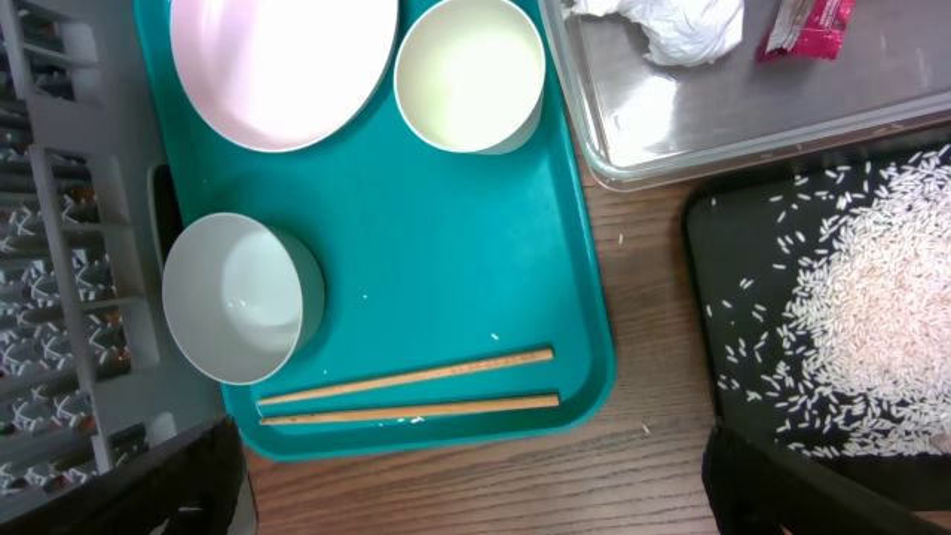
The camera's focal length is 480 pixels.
Q: After swapping the positions of the white cup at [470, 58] and the red wrapper in an editor, which side of the red wrapper is the white cup on, left or right?
(A) left
(B) right
A: B
Q: Suppose the red wrapper is moved to where the white cup now sits. Which way does it go in the image, right or left?
(A) right
(B) left
A: B
